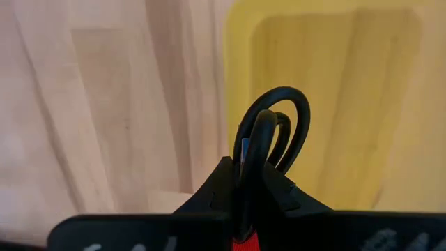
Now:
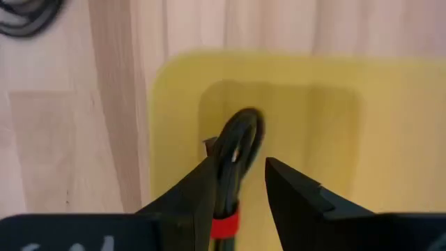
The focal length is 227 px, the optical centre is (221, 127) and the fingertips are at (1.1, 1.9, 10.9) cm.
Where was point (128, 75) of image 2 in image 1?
[175, 9]
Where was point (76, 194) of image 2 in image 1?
[133, 121]
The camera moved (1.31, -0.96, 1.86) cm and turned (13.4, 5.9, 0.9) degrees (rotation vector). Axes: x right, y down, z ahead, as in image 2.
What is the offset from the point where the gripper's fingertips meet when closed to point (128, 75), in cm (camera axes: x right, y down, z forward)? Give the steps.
In image 1: (175, 9)
Lens distortion: small
Corrected for the turn = (175, 9) rotated by (-13.4, -5.9, -0.9) degrees = (154, 69)
Parallax in x = 154 - 128 = 26 px
Pixels from centre = 154 - 221 = -67 px
Depth = (focal length * move right - pixels from centre * move ahead) / parallax = (227 * 1.31 - (-67) * 1.86) / 26 = (297.37 - (-124.62)) / 26 = 421.99 / 26 = 16.2 cm
Right of the camera = (x - centre x) * depth / focal length = (128 - 221) * 16.2 / 227 = -6.6 cm
Down from the camera = (y - centre y) * depth / focal length = (75 - 127) * 16.2 / 227 = -3.7 cm
Offset = (right, down, depth) - fingertips = (-6.6, -3.7, 16.2) - (1.1, 1.9, 10.9) = (-7.7, -5.6, 5.3) cm
Between the fingers? no
